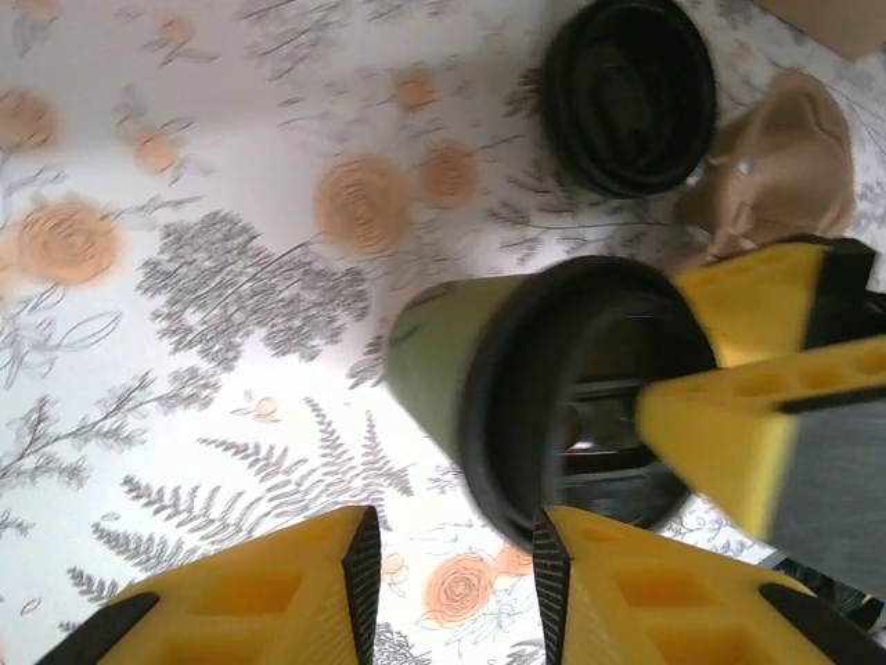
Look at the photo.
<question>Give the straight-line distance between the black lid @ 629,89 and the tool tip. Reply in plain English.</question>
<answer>The gap from the gripper tips to the black lid @ 629,89 is around 23.6 cm.</answer>
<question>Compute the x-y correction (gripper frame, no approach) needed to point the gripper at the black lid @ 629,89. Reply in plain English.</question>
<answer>The in-plane displacement from the gripper axis to the black lid @ 629,89 amounts to 8.4 cm right and 6.5 cm up.</answer>
